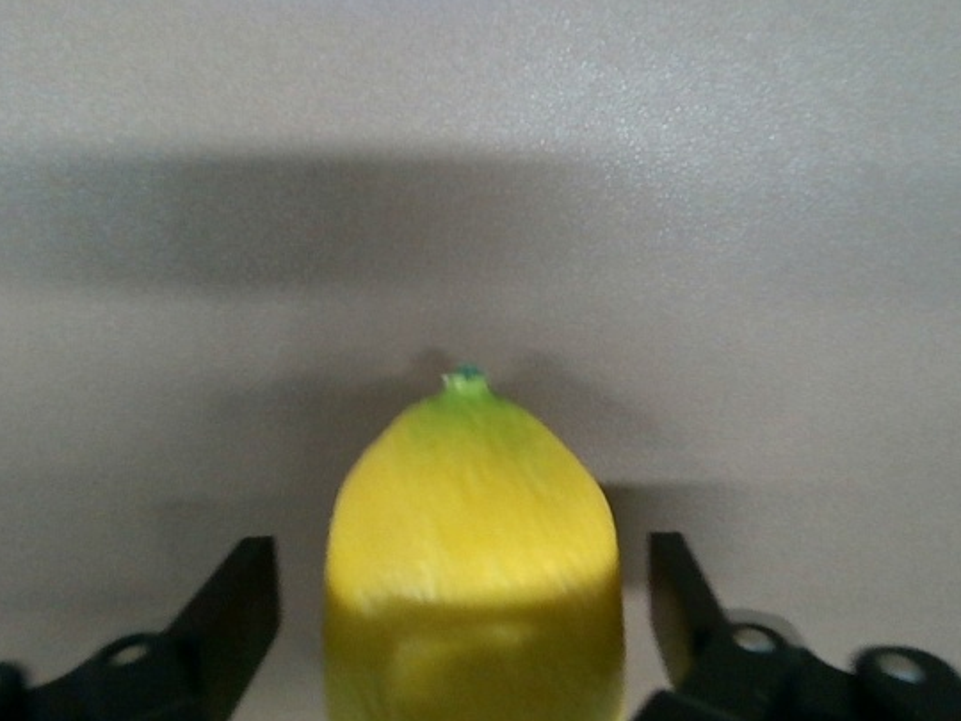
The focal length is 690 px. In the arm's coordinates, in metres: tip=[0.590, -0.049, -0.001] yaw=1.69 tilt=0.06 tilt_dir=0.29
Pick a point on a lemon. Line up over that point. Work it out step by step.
Lemon: pixel (472, 570)
Spot straight below the gripper: (464, 549)
Offset right in the picture ≈ 0.004 m
Offset up in the picture ≈ 0.023 m (as if seen from straight overhead; perspective puts the point's pixel below the landing spot)
Picture right, in the arm's axes = (cos(yaw), sin(yaw)) = (cos(1.69), sin(1.69)) = (-0.119, 0.993)
Picture up, in the arm's axes = (-sin(yaw), cos(yaw)) = (-0.993, -0.119)
Move = offset right * picture right + offset up * picture up = 0.004 * (-0.119, 0.993) + 0.023 * (-0.993, -0.119) = (-0.023, 0.001) m
New position = tip + move = (0.590, -0.049) + (-0.023, 0.001) = (0.567, -0.048) m
Length of the move = sqrt((-0.023)^2 + 0.001^2) = 0.023 m
Already lined up (within 0.02 m)? 0.023 >= 0.02, so no
